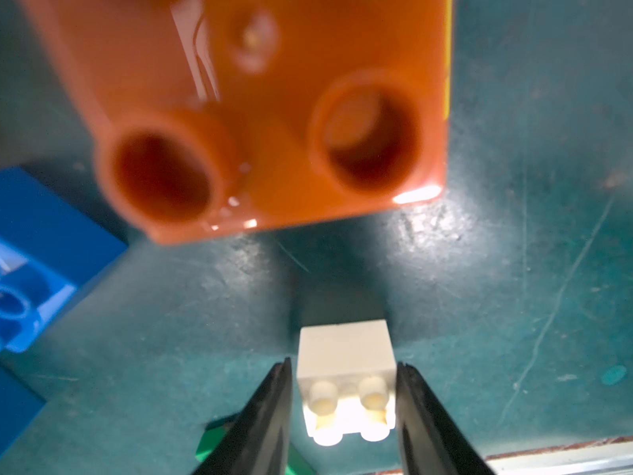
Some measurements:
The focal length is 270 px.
- Work out how far the gripper fingertips are from the blue brick at (42, 253). Tell me briefly.
- approx 9.1 cm
